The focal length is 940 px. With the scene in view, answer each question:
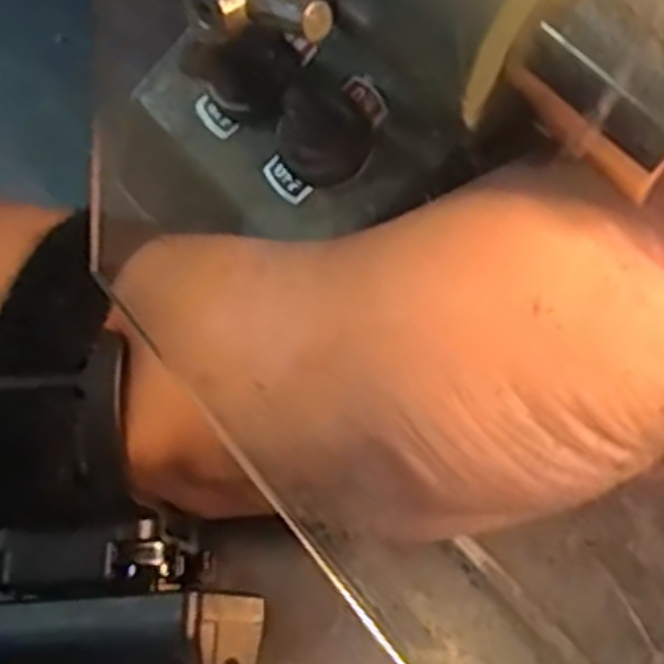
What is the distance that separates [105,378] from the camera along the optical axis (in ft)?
0.592

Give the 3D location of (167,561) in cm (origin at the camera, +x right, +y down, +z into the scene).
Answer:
(-3.3, 4.7, 20.3)

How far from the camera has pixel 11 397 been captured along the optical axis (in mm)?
181

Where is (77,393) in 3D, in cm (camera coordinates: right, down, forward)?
(-4.5, 1.0, 18.0)

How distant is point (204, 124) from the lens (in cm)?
21.1

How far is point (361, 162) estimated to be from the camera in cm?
19.8

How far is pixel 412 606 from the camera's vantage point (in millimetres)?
238

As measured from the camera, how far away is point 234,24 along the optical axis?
0.482ft

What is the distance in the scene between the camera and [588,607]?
21.5 centimetres

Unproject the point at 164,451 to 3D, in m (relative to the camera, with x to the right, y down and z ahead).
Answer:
(-0.031, 0.022, 0.184)

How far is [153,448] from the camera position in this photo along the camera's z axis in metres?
0.183

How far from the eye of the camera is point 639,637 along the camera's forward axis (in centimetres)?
21.2
